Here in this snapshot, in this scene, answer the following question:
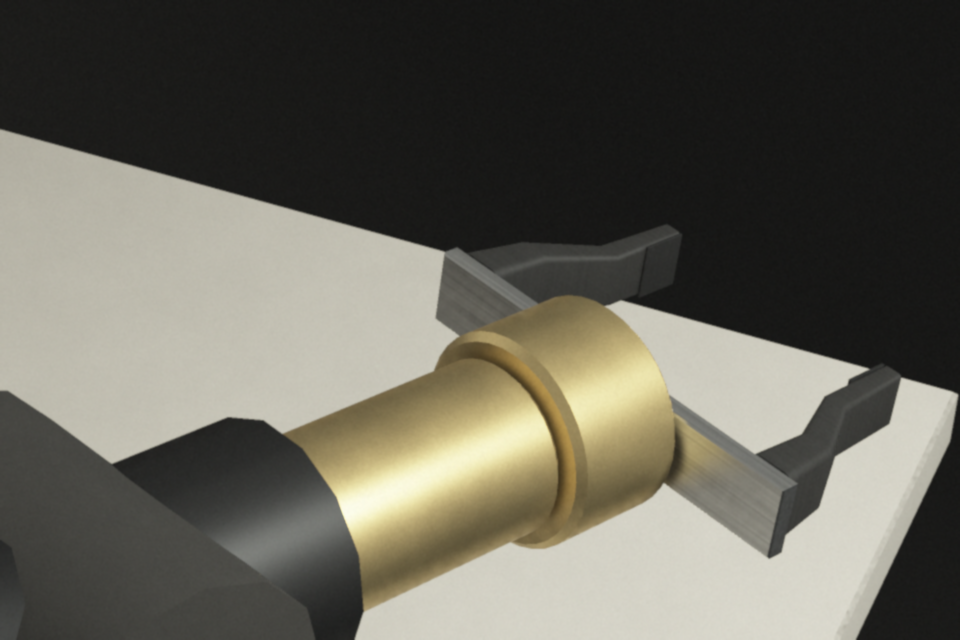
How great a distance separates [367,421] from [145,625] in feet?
0.395

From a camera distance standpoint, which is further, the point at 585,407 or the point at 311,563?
the point at 585,407

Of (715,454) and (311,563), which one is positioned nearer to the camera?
(311,563)

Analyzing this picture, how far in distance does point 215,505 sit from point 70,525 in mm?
44

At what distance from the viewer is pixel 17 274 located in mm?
1195

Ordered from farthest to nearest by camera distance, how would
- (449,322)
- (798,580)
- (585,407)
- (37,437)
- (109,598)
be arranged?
(798,580), (449,322), (585,407), (37,437), (109,598)

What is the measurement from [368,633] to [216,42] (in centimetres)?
175.5

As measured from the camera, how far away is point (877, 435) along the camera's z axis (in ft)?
3.698

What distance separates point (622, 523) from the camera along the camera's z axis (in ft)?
3.526

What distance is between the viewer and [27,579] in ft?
2.005

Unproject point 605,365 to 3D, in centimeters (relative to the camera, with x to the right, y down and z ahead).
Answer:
(3.3, 1.2, 73.3)

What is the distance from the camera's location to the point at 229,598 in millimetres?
615

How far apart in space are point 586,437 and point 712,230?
5.805ft

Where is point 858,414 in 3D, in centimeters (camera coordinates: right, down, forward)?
(10.6, 2.6, 77.1)

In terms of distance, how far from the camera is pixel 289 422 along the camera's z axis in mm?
1118

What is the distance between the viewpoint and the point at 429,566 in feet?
2.309

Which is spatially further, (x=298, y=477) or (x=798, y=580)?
(x=798, y=580)

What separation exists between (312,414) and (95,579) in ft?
1.691

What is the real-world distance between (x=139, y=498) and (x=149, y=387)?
0.495 meters

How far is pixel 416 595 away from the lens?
3.397 feet

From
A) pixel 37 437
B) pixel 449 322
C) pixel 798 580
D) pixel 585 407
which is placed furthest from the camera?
pixel 798 580

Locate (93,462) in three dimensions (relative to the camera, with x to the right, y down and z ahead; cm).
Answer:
(-9.1, 3.4, 65.2)

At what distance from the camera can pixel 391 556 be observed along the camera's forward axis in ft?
2.264
